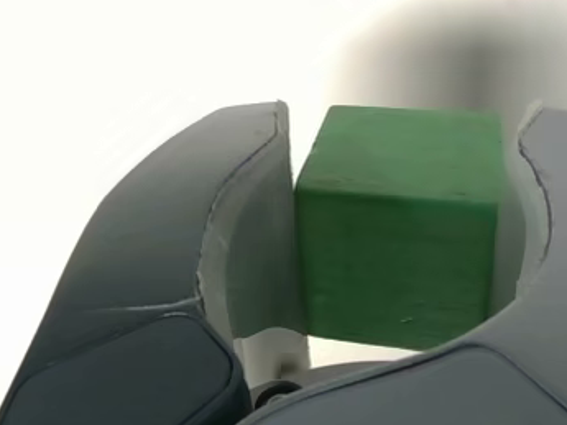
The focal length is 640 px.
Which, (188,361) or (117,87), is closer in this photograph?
(188,361)

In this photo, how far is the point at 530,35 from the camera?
259mm

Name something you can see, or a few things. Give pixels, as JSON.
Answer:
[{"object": "green cube", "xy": [405, 223]}]

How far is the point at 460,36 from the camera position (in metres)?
0.264

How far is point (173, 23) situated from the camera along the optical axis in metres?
0.281

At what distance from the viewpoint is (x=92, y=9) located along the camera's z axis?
28.3 centimetres

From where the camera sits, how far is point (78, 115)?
1.021 feet

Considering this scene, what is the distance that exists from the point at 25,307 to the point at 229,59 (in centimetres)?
19.9

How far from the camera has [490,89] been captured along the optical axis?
273mm

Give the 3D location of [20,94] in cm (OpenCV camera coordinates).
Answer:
(-12.7, -5.7, 31.0)

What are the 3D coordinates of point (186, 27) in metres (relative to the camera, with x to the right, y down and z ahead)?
(-0.043, -0.082, 0.281)

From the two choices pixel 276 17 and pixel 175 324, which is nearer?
pixel 175 324

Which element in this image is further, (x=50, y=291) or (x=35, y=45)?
(x=50, y=291)

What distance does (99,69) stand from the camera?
297 mm

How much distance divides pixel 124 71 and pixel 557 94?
195mm

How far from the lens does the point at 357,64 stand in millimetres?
277

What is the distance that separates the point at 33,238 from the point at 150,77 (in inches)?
4.77

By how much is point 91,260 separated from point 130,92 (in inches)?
9.02
